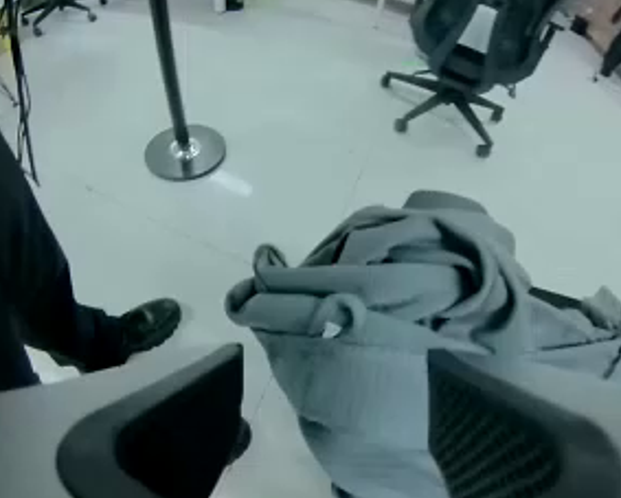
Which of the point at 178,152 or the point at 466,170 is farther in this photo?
the point at 466,170

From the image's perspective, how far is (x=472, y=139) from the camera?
4.554 feet

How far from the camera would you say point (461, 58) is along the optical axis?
988mm

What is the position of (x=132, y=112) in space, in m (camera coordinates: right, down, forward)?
(-0.753, -0.543, 1.225)

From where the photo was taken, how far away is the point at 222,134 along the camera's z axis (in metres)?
1.21

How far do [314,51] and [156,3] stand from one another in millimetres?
1206

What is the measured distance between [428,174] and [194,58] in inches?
52.10

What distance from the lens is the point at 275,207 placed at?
105.2 centimetres

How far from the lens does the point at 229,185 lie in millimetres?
1079

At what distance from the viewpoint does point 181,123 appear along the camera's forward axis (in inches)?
39.61

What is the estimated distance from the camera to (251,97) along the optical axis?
136.0cm

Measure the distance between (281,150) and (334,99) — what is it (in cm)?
44.9

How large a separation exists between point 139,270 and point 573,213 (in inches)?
65.86

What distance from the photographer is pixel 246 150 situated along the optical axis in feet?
3.86

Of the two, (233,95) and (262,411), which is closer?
(262,411)

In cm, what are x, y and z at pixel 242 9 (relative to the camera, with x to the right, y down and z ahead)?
(-51.0, -166.2, 194.6)

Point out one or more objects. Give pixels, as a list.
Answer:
- garment (389, 317)

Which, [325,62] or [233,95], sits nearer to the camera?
[233,95]
